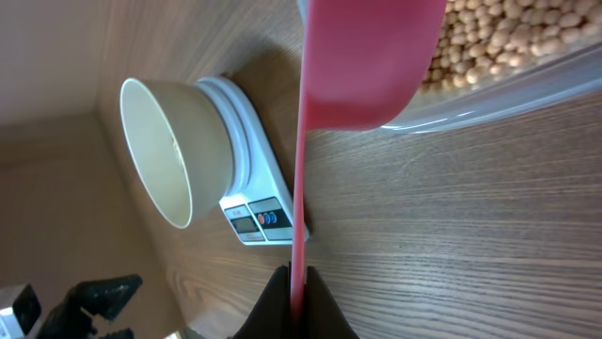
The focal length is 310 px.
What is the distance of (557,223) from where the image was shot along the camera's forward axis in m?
0.17

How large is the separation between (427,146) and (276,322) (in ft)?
0.60

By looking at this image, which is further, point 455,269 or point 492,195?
point 455,269

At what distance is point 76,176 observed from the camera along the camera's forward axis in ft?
3.08

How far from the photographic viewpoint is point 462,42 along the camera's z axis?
14.9 cm

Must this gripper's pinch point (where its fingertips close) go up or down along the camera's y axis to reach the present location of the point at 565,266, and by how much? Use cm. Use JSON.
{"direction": "down", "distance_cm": 2.1}

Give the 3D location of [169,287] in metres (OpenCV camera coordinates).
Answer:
(-0.438, 0.406, 1.038)

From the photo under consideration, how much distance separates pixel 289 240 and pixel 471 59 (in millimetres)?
261

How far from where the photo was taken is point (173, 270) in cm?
90.6

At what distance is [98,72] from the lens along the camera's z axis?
2.522ft

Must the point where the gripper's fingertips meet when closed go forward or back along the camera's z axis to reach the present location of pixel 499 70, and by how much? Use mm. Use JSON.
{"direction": "forward", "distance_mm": 39}

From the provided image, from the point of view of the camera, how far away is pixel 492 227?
0.20 m

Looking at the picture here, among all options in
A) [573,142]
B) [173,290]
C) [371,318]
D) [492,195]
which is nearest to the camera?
[573,142]

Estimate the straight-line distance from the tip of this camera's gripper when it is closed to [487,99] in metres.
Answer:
0.09

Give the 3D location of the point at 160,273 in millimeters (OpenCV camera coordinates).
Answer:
(-465, 353, 1027)

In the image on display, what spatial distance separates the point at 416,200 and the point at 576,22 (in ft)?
0.46

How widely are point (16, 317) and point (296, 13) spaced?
1.295 ft

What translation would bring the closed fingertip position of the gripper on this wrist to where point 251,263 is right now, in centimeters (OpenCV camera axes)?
(-7.3, 11.4, 38.7)

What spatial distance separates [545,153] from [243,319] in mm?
587

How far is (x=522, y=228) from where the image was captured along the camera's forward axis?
0.18 m

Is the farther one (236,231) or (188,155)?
(236,231)

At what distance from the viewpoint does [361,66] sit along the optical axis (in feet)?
0.34

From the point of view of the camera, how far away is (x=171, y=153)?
16.12 inches

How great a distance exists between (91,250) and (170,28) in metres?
0.81

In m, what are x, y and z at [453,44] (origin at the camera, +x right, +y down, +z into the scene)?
(0.078, -0.062, 0.150)

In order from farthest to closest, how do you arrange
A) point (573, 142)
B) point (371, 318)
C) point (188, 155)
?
point (371, 318) → point (188, 155) → point (573, 142)
